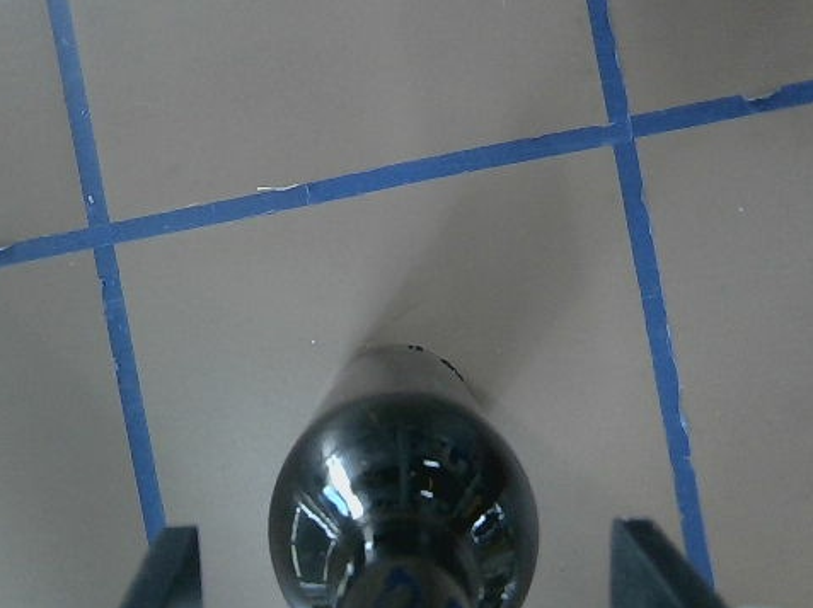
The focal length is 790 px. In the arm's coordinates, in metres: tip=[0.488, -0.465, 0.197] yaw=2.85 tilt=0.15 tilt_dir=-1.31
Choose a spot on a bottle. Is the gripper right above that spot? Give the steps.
Bottle: pixel (401, 506)
Going straight down, the gripper lands at: (402, 549)
Offset right in the picture ≈ 0.000 m
Offset up in the picture ≈ 0.001 m
Picture right, in the arm's axes = (cos(yaw), sin(yaw)) = (cos(2.85), sin(2.85)) = (-0.958, 0.287)
Picture up, in the arm's axes = (-sin(yaw), cos(yaw)) = (-0.287, -0.958)
Move = offset right * picture right + offset up * picture up = 0.000 * (-0.958, 0.287) + 0.001 * (-0.287, -0.958) = (0.000, -0.001) m
Goal = tip + move = (0.488, -0.465) + (0.000, -0.001) = (0.488, -0.466) m
Length of the move = sqrt(0.000^2 + (-0.001)^2) = 0.001 m
Lined up (within 0.02 m)? 0.001 < 0.02, so yes
